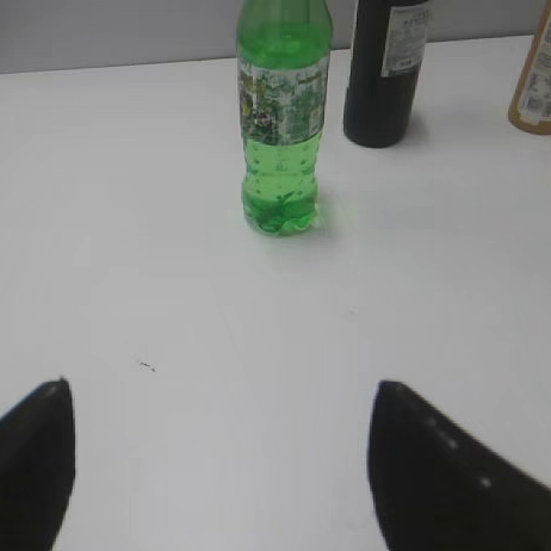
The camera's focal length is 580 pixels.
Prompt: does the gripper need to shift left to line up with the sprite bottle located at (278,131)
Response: no

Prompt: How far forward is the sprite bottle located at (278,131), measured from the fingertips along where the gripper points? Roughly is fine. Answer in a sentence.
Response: For the fingertips to be even with the sprite bottle located at (278,131), the arm must advance 0.31 m.

